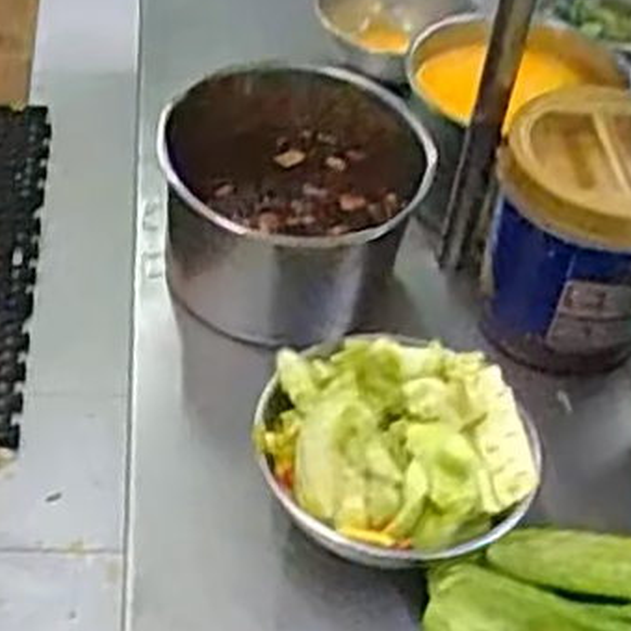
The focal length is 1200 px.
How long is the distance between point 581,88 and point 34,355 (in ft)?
4.625

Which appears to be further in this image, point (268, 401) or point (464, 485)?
point (268, 401)

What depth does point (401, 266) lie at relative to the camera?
100.1 cm

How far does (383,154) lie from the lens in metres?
0.947

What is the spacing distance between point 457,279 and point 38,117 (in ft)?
5.635

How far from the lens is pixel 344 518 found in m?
0.695

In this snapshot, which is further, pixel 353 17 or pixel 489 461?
pixel 353 17

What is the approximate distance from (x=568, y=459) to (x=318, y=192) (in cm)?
27.6

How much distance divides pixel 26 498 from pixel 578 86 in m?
1.230

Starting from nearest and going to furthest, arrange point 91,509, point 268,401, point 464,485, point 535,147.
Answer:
point 464,485 → point 268,401 → point 535,147 → point 91,509

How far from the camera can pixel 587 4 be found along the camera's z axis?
1.201 m

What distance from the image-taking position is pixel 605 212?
2.660 feet

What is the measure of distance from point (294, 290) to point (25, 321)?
54.57 inches

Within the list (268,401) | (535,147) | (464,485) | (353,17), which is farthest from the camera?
(353,17)

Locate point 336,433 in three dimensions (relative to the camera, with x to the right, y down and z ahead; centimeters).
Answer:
(1.2, 6.9, 70.3)

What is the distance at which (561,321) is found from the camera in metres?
0.851

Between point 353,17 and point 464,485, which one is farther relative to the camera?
point 353,17

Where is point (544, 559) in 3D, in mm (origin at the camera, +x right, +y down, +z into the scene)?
(143, 153, 762)

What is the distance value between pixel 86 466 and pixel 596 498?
112.8 centimetres

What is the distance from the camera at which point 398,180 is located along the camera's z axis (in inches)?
36.78

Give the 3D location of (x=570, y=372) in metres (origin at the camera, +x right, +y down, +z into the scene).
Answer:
(0.186, 0.042, 0.897)

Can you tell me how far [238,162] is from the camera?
933 mm

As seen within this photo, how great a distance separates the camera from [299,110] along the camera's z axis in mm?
942
